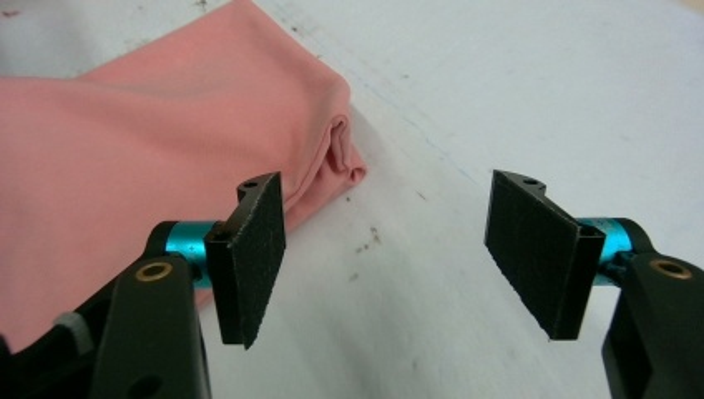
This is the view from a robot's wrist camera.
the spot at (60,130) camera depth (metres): 0.159
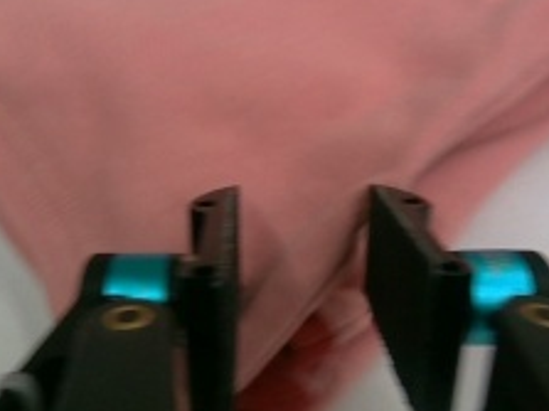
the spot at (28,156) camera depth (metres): 0.129
